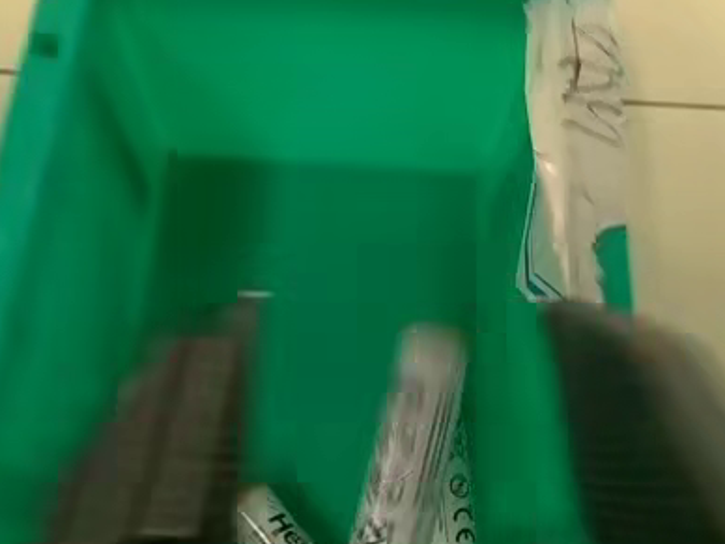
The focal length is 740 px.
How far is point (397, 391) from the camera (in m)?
0.22
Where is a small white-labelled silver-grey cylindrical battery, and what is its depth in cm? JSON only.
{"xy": [398, 507], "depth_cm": 20.5}
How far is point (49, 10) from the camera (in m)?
0.18
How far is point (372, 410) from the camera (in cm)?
22.8
